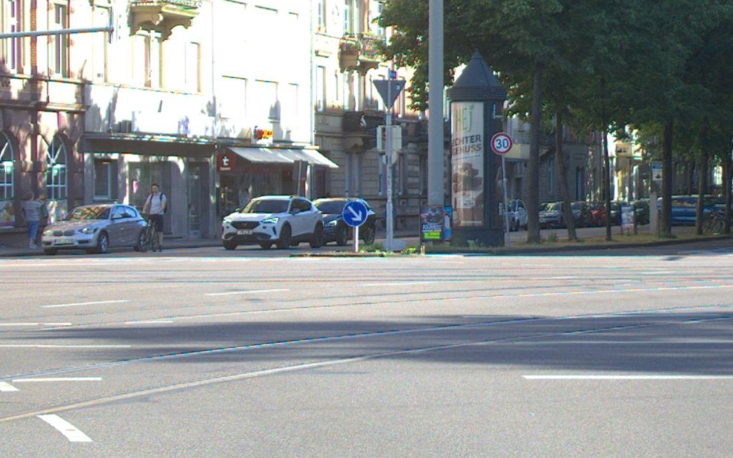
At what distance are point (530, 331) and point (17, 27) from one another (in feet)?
172

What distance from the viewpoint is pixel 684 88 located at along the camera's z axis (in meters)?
74.4

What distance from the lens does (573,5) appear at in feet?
218

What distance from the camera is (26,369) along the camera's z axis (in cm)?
1737

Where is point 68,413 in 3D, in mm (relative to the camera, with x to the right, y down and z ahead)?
(-1814, 1119, 14448)

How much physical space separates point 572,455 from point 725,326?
10.3 m

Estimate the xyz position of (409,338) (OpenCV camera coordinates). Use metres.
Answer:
(0.38, 0.95, 20.67)

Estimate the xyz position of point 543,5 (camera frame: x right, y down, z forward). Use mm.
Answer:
(4946, -6197, 65721)

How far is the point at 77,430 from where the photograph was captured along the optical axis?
1338 cm

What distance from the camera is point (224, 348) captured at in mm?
19637

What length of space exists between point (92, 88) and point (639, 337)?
5634cm

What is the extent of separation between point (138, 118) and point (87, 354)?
60.6m

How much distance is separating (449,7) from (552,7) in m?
3.12

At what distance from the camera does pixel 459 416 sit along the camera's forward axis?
14461mm

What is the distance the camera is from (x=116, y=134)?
253ft

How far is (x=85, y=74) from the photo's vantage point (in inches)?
2965

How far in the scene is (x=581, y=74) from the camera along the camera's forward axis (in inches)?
2897
